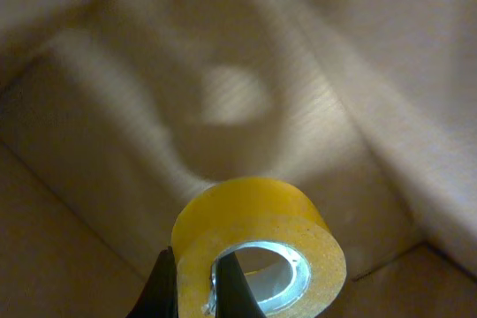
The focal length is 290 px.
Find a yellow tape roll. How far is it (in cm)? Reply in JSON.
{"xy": [253, 212], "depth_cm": 7.6}
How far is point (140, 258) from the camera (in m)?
0.147
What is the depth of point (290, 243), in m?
0.081
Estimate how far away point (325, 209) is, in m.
0.141
